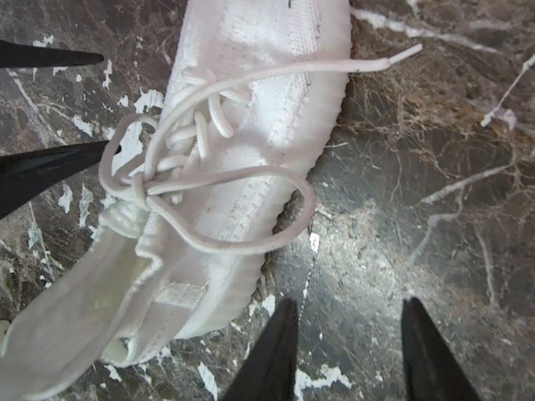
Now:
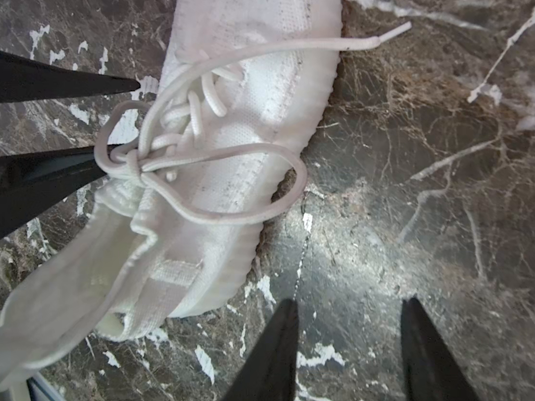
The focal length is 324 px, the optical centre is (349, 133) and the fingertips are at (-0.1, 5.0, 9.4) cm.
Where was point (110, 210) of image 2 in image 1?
[114, 232]
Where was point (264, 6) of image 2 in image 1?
[272, 26]
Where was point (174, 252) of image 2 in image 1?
[178, 274]
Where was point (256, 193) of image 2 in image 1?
[262, 215]
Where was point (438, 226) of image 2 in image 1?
[449, 251]
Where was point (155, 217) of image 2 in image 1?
[160, 242]
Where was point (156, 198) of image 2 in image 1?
[161, 223]
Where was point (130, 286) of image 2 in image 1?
[134, 311]
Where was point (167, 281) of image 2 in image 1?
[171, 304]
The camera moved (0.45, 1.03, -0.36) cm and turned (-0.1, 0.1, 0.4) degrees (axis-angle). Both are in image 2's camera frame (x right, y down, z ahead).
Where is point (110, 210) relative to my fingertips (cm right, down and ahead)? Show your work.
Match in image 1: (114, 232)
Lens distortion: small
With the camera's turn undone = (114, 232) rotated by (0.1, -0.1, -0.4) degrees = (114, 233)
Disparity in y = 233 - 210 = 23 px
Pixels from centre = 233 - 133 = 100 px
Depth = (focal length × move down - pixels from centre × move ahead) / disparity = (324 × 1.03 - 100 × (-0.36)) / 23 = (333.72 - (-36)) / 23 = 369.72 / 23 = 16.1 cm
Right of the camera ≈ -11.9 cm
Down from the camera ≈ 3.6 cm
From the fingertips = (right, down, depth) - fingertips = (-11.9, 3.6, 16.1) - (-0.1, 5.0, 9.4) = (-11.8, -1.4, 6.7) cm
Would the fingertips close on that exact spot? no
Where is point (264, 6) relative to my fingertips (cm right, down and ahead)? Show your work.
Match in image 1: (272, 26)
Lens distortion: small
With the camera's turn undone = (272, 26) rotated by (0.1, -0.1, -0.4) degrees = (271, 26)
Disparity in y = 26 - 6 = 20 px
Pixels from centre = 26 - 133 = -107 px
Depth = (focal length × move down - pixels from centre × move ahead) / disparity = (324 × 1.03 - (-107) × (-0.36)) / 20 = (333.72 - 38.52) / 20 = 295.2 / 20 = 14.8 cm
Right of the camera ≈ -3.9 cm
Down from the camera ≈ -5.4 cm
From the fingertips = (right, down, depth) - fingertips = (-3.9, -5.4, 14.8) - (-0.1, 5.0, 9.4) = (-3.8, -10.4, 5.4) cm
Would the fingertips close on that exact spot? no
